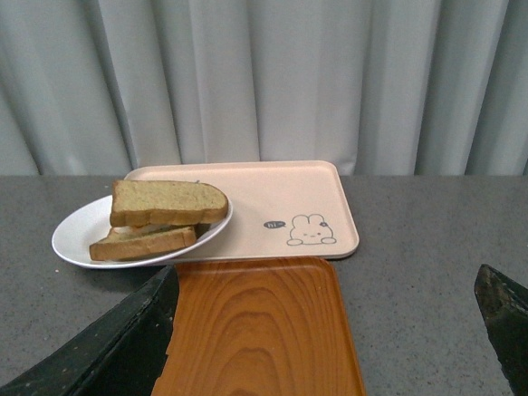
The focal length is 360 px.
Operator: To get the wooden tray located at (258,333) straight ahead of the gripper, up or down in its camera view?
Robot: Down
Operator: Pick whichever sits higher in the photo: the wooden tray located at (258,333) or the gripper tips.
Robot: The gripper tips
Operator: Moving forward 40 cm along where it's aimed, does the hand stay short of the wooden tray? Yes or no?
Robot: No
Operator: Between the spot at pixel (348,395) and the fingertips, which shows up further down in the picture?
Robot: The spot at pixel (348,395)
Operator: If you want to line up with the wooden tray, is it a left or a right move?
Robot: Left
